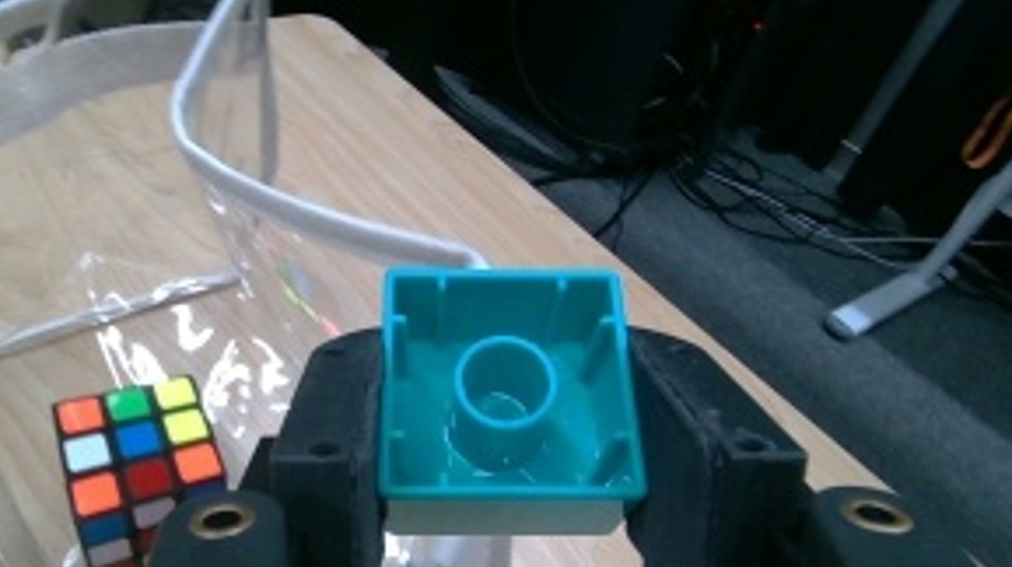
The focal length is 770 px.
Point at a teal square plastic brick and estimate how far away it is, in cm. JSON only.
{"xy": [513, 456], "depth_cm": 9.5}
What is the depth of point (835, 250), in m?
1.820
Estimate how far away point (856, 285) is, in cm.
173.6
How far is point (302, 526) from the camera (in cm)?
7.3
